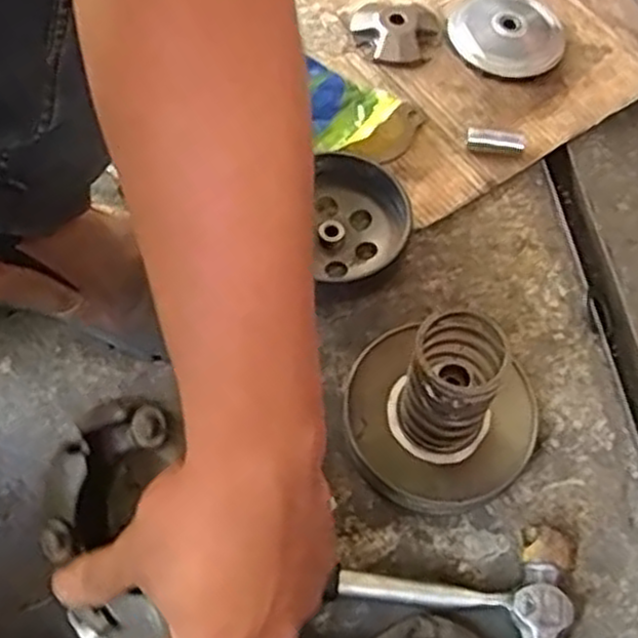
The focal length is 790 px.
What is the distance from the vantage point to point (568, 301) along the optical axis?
0.640m

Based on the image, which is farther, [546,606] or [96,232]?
[96,232]

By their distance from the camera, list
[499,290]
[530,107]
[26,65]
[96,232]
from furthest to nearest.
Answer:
[530,107]
[499,290]
[96,232]
[26,65]

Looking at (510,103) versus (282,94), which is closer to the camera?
(282,94)

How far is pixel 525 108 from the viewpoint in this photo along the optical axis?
2.436ft

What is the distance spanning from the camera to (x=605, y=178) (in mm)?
714

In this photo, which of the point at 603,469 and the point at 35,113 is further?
the point at 603,469

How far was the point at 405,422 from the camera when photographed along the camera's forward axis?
0.560 metres

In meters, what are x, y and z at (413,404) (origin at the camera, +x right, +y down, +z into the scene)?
(0.067, 0.060, 0.558)

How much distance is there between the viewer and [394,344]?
22.80 inches

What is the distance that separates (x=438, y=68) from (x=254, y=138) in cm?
54.7

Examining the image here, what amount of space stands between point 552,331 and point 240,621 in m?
0.390

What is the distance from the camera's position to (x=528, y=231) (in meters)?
0.674

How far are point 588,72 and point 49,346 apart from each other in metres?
0.569

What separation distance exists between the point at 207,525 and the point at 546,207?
493 millimetres

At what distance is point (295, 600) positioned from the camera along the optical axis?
0.338m

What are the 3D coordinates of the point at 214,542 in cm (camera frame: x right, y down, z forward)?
(-3.9, 8.5, 30.2)

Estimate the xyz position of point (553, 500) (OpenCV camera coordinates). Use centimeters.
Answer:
(16.8, 12.9, 56.2)

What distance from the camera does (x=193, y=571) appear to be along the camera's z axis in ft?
1.030

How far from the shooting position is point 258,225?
0.918 feet

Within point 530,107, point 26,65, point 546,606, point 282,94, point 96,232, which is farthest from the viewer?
point 530,107

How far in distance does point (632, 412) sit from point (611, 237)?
17.2 cm

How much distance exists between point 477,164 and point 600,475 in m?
0.294
